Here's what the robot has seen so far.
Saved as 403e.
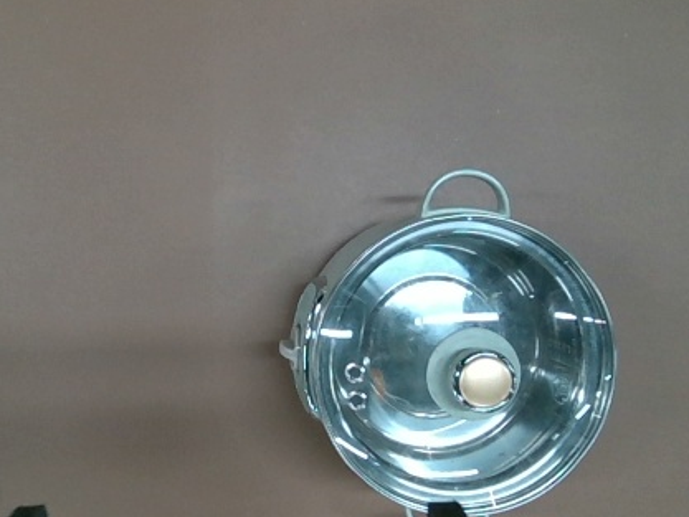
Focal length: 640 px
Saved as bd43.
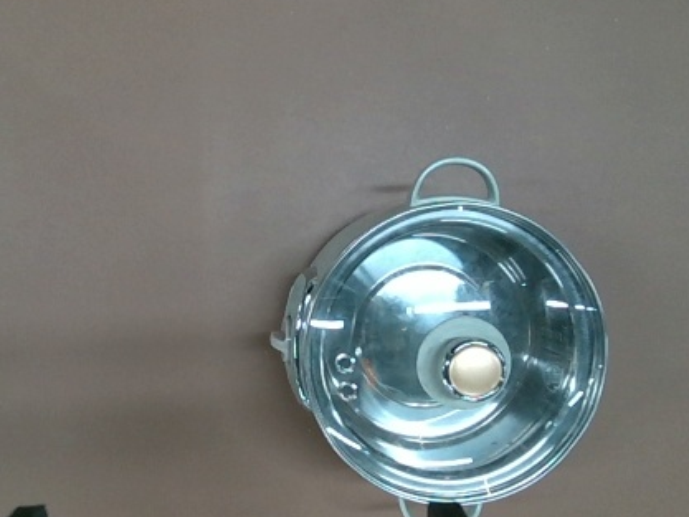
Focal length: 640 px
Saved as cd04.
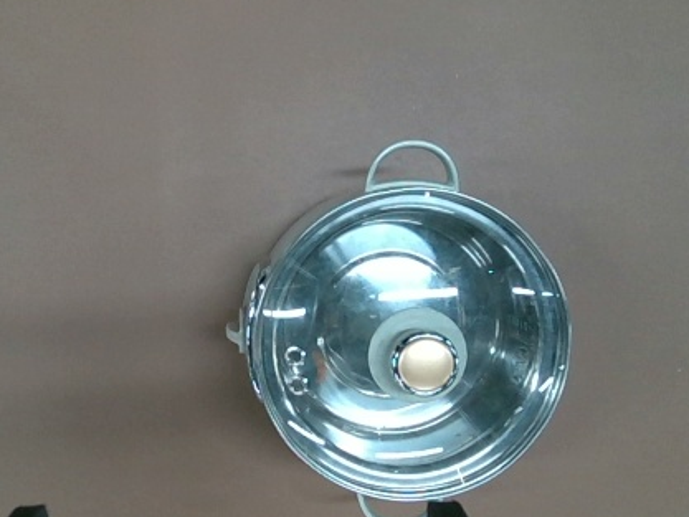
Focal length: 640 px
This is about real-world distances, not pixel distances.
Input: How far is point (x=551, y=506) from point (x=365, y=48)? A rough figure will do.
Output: 479 mm
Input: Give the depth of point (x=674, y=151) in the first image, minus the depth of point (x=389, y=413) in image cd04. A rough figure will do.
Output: 89 mm
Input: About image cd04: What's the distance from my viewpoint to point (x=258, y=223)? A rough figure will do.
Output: 603 mm
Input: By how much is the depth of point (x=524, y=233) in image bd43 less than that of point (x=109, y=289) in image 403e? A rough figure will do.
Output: 81 mm
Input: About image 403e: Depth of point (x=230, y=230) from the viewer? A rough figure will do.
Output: 620 mm
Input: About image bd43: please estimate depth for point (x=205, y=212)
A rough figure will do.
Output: 614 mm
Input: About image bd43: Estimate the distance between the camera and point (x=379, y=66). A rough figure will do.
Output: 629 mm
